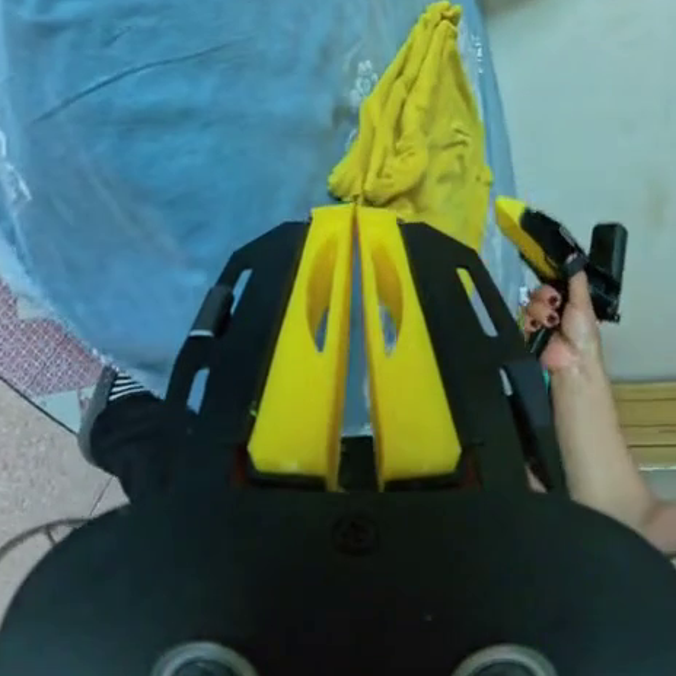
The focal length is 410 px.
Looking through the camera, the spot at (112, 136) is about 8.4 in away.
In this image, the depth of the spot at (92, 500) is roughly 42.0 in.
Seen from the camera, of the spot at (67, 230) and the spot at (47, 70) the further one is the spot at (67, 230).
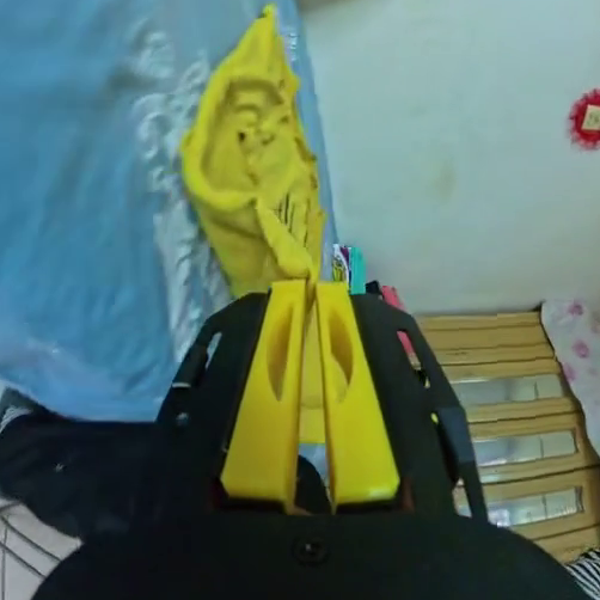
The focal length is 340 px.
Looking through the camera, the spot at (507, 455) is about 96.4 in away.
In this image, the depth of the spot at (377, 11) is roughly 43.4 in.
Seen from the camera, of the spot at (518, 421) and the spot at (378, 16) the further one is the spot at (518, 421).
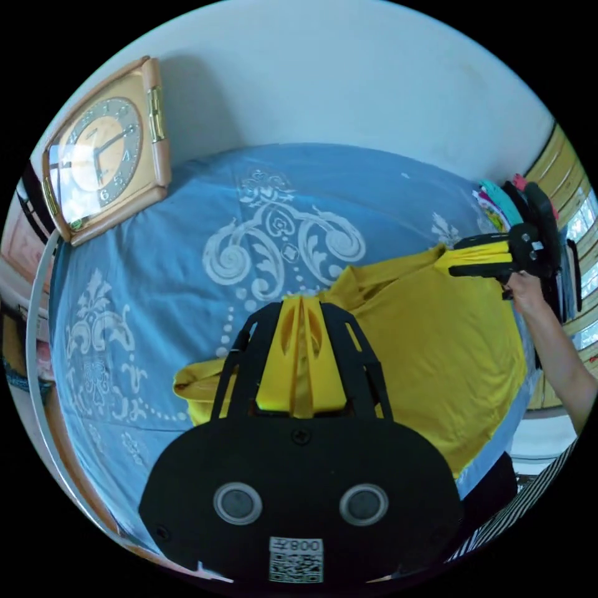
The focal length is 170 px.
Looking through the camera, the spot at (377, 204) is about 17.4 in away.
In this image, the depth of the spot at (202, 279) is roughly 12.7 in.
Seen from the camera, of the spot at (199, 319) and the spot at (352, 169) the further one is the spot at (352, 169).
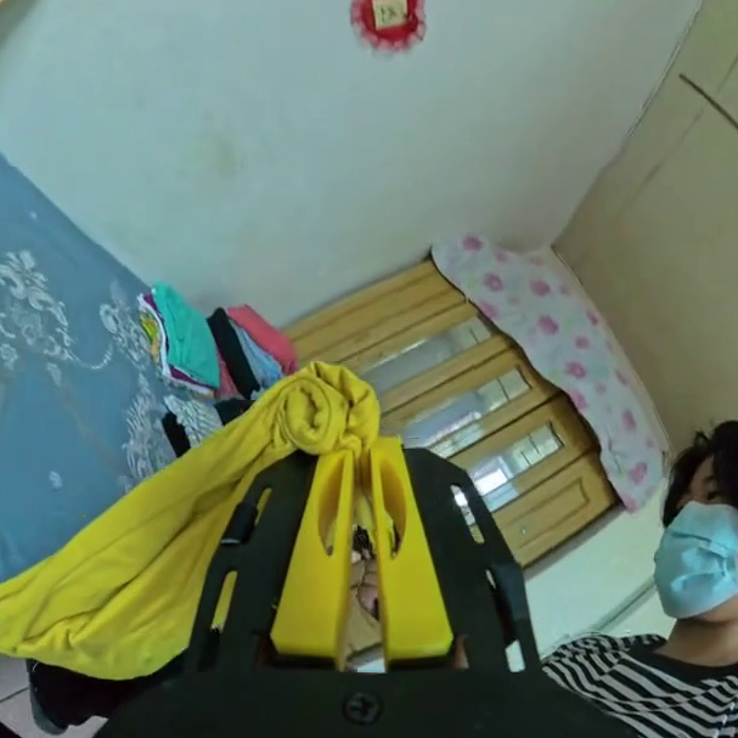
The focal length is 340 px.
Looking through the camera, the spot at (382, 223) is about 99.1 in away.
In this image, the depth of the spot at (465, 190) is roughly 101.6 in.
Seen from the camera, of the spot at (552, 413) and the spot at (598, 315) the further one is the spot at (598, 315).
